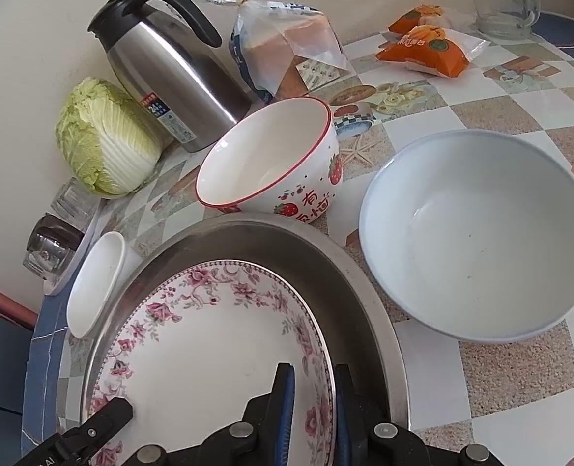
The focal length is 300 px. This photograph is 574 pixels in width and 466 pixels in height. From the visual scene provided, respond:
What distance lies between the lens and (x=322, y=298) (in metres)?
0.129

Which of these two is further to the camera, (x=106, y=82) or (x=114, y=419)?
(x=106, y=82)

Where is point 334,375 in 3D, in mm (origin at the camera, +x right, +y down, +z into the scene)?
(17, 52, 100)

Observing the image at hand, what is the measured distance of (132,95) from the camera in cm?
35.6

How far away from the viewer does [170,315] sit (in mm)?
185

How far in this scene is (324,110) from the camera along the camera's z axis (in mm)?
199

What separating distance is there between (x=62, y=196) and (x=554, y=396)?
76.4cm

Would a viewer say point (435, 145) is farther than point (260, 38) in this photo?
No

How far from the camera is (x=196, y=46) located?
337mm

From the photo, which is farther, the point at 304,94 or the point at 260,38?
the point at 304,94

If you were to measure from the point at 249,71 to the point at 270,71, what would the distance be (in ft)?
0.084

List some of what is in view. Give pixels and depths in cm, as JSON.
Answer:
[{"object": "large pale bowl", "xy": [480, 236], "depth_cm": 14.0}, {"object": "strawberry bowl", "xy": [269, 158], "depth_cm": 27.2}, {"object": "bread bag", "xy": [284, 50], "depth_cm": 29.5}]

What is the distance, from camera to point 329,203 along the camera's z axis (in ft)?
0.714

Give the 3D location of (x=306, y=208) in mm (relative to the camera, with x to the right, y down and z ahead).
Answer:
(13, -16, 204)

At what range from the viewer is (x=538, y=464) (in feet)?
0.228

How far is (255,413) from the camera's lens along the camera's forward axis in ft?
0.266

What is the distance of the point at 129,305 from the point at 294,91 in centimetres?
30.1

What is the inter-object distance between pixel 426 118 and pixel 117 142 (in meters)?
0.404
